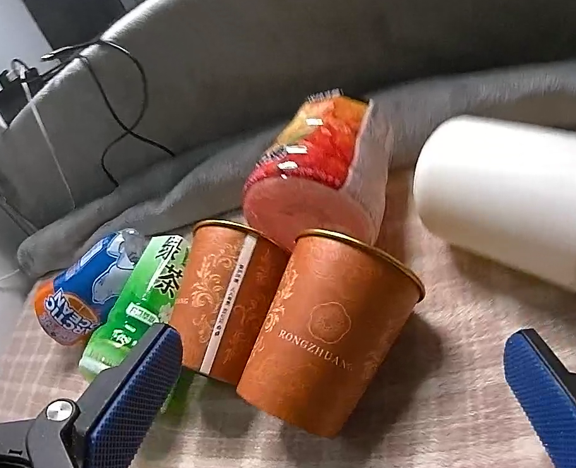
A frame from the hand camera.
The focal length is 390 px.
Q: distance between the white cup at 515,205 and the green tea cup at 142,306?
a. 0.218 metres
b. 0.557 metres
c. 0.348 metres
a.
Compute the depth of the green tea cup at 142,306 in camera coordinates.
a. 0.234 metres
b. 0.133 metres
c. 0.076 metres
a.
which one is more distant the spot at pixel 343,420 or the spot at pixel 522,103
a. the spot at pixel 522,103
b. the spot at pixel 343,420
a.
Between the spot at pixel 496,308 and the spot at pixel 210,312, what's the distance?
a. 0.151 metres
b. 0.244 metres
a.
